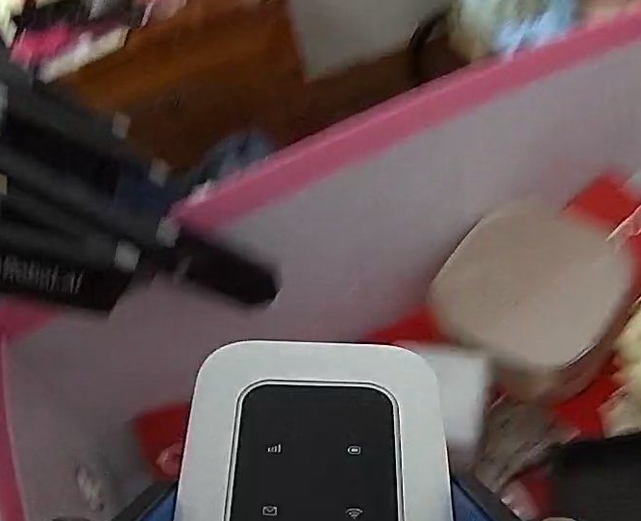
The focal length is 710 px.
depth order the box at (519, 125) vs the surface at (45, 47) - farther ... surface at (45, 47)
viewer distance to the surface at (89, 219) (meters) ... 0.192
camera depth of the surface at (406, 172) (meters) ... 0.270
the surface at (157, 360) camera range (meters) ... 0.269
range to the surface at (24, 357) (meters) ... 0.235
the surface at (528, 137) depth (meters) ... 0.286
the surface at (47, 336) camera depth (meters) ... 0.237
